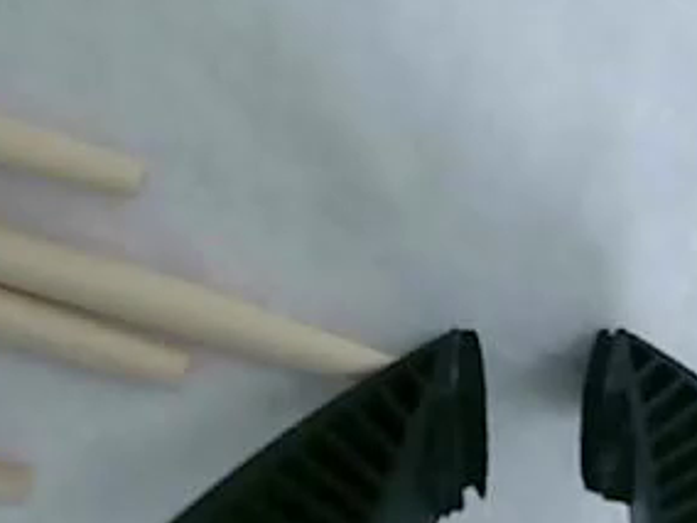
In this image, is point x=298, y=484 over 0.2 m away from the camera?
No.
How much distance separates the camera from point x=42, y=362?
0.146 m.
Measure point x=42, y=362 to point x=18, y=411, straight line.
0.007 m.
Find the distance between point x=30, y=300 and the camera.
0.142 m.
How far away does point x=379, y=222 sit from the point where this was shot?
0.142 m.
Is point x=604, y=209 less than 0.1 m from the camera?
No.
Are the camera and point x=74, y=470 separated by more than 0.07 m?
Yes.
